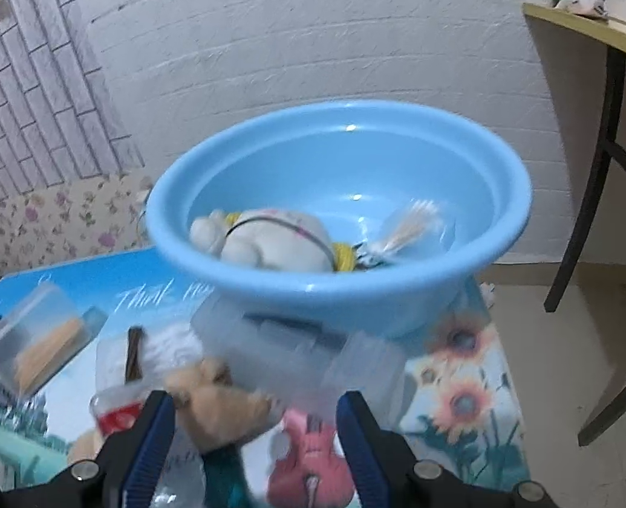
Pixel x=201, y=423 has a depth from the camera of 16 cm.
The nearer to the camera, of pixel x=371, y=477 and pixel x=228, y=238, is pixel x=371, y=477.
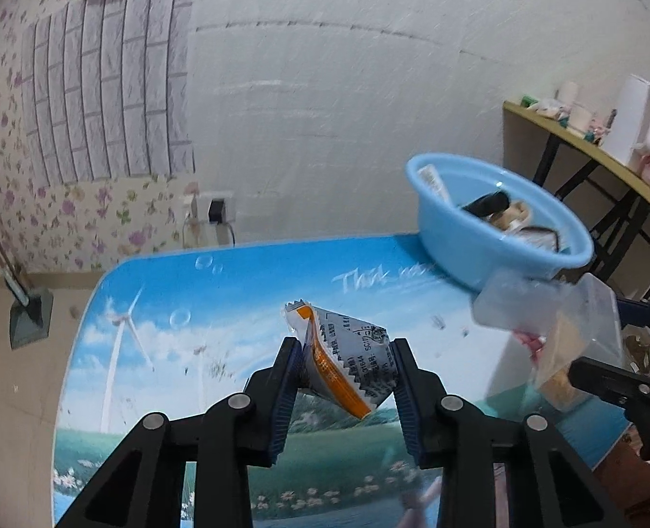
Pixel x=125, y=351 has a depth from the camera of 21 cm.
The nearer to the camera, of pixel x=328, y=196 and pixel x=161, y=342, is pixel x=161, y=342.
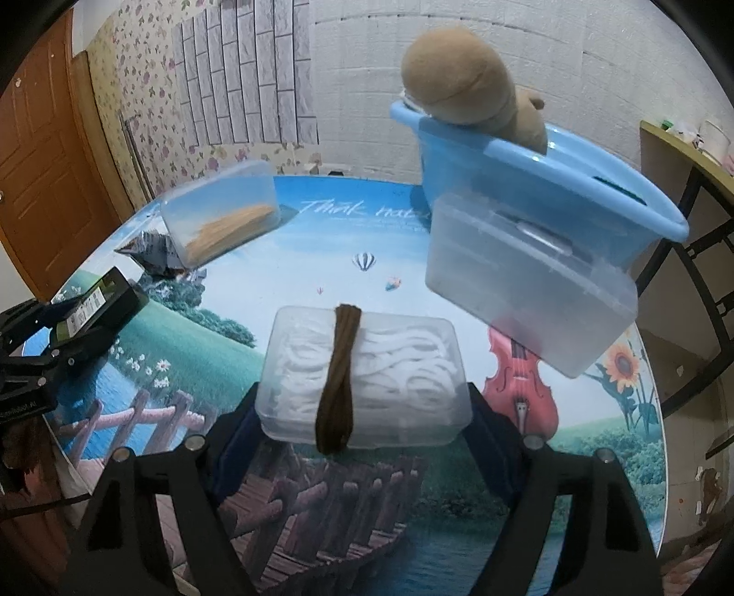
Pixel x=431, y=323 has a depth from the camera of 12 cm.
The nearer to the camera, of pixel x=193, y=132 and pixel x=373, y=295, is pixel x=373, y=295.
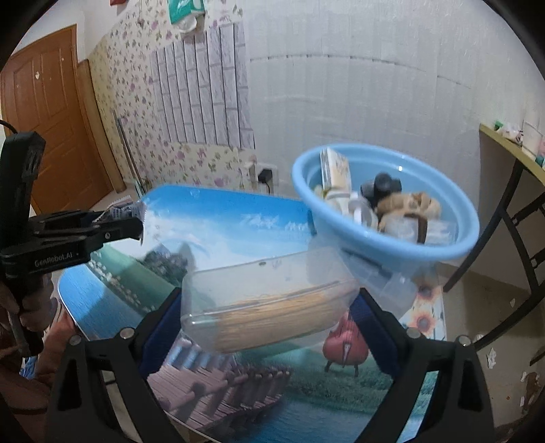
Pixel x=276, y=367 has a depth from the camera of 16 cm.
The nearer to the camera, of pixel x=376, y=267 and pixel x=198, y=116, is pixel x=376, y=267.
